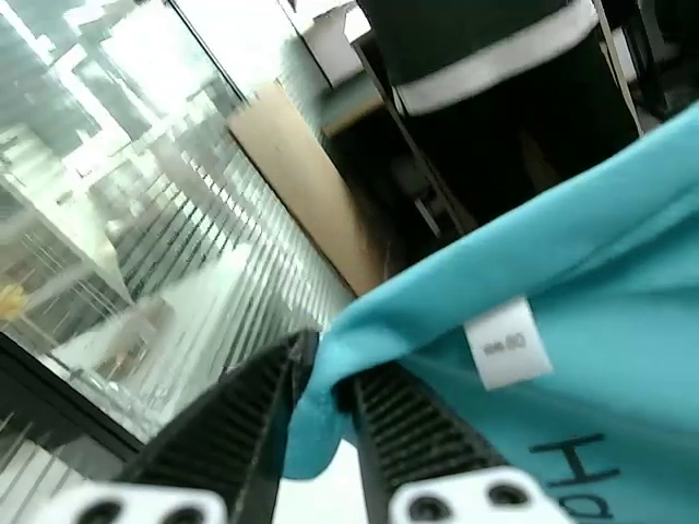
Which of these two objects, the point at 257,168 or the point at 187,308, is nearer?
the point at 187,308

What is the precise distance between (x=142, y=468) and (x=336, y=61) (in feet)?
8.32

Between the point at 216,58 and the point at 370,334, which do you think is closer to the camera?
the point at 370,334

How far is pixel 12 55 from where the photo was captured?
2.989 feet

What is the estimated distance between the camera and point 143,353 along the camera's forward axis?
91.0cm

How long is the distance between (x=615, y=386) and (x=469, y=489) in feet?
0.18

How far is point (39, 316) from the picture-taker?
0.77 meters

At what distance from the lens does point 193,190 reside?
1.24 m

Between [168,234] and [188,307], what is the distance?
0.568ft

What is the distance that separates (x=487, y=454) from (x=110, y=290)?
937 millimetres

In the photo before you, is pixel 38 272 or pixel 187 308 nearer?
pixel 38 272

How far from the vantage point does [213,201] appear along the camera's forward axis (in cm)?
129.8

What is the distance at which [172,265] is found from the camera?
1.07 m

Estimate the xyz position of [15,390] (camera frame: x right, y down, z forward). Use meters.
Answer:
(-0.438, 0.170, 0.651)

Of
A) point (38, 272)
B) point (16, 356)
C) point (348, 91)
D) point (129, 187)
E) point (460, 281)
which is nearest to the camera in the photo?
point (460, 281)

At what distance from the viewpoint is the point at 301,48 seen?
231.3cm

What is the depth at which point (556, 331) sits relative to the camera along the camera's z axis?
0.11 m

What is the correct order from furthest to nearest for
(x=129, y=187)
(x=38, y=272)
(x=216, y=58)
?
(x=216, y=58) → (x=129, y=187) → (x=38, y=272)

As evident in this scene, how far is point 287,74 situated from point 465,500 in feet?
7.09

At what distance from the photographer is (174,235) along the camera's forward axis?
111.7cm

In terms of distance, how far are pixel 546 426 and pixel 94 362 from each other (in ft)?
2.78

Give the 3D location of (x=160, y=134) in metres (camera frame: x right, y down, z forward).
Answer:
(-0.459, -0.309, 1.207)

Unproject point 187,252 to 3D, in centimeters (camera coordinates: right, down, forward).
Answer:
(-36.9, -2.0, 113.1)
